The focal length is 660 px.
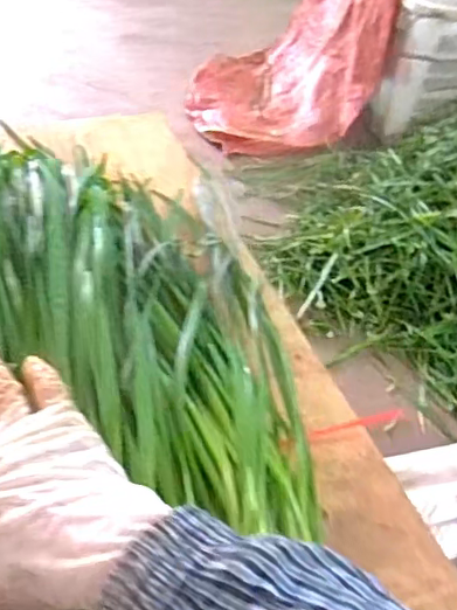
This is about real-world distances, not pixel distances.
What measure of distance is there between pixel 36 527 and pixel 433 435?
3.040ft

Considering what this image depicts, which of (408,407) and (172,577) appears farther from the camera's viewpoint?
(408,407)

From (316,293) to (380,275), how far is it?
128mm

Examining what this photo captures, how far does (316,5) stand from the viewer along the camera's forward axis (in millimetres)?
1831

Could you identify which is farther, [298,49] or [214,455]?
[298,49]

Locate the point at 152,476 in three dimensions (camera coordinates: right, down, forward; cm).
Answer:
(-3.7, 8.4, 31.5)

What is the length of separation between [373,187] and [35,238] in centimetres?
115.6

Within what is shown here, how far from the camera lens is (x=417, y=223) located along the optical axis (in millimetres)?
1319

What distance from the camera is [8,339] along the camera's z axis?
0.37 metres

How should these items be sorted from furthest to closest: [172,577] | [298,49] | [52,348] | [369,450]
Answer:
[298,49], [369,450], [52,348], [172,577]

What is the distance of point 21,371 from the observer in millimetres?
350

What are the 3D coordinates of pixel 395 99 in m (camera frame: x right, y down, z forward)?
(0.393, -0.482, 1.633)

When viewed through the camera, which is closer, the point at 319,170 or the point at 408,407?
the point at 408,407

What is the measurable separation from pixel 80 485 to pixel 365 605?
0.402ft

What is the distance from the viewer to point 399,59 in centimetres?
156.2

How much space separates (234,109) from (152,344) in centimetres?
151.3

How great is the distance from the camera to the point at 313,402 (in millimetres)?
457

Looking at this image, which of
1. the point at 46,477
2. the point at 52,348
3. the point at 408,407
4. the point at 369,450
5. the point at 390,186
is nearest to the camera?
the point at 46,477

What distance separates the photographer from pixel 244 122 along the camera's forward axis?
5.823 ft

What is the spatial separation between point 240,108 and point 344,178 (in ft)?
1.38

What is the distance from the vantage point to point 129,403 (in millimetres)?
348

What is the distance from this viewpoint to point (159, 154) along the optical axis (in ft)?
2.13

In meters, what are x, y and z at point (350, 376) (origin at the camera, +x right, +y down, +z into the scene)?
(0.217, 0.132, 1.192)
